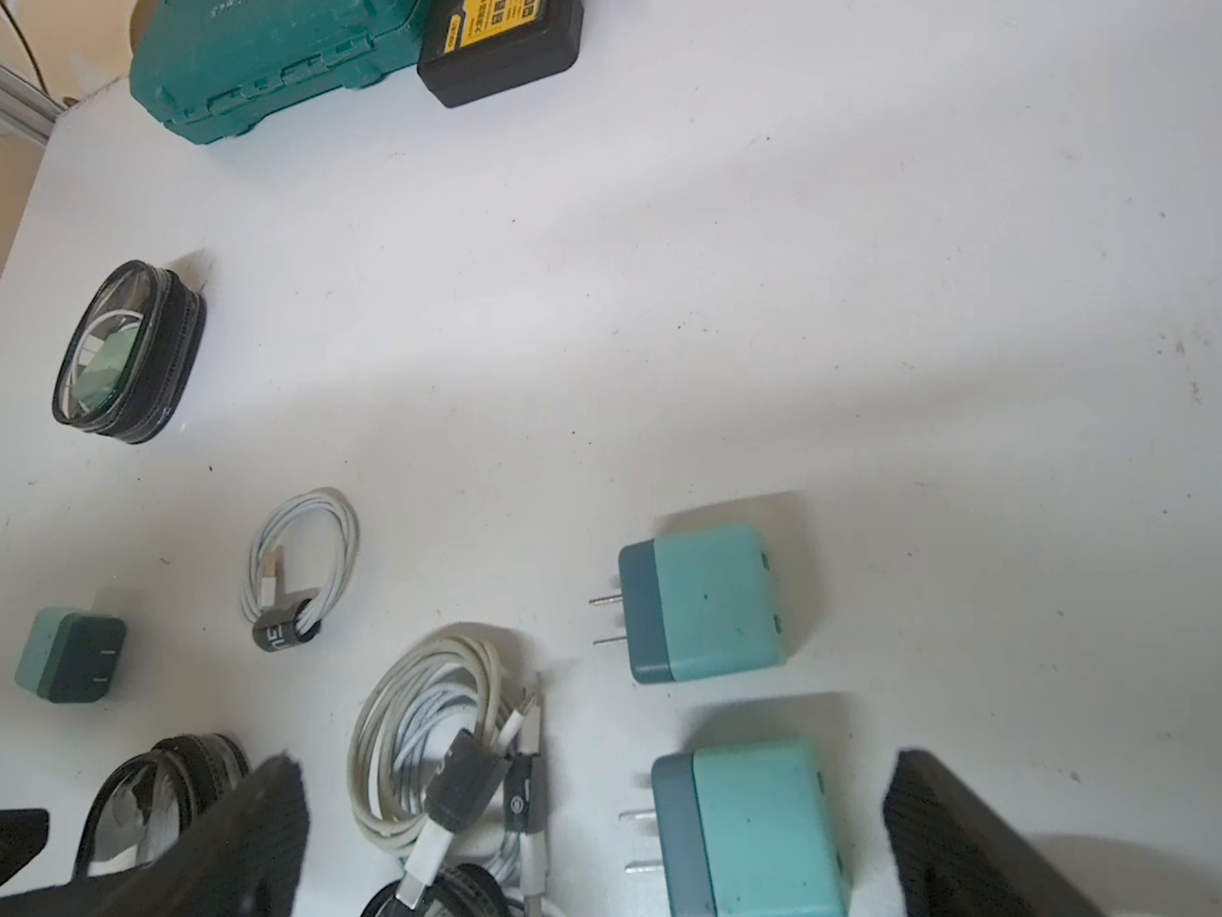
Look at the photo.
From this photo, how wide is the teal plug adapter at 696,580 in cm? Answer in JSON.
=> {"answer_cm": 4.7}
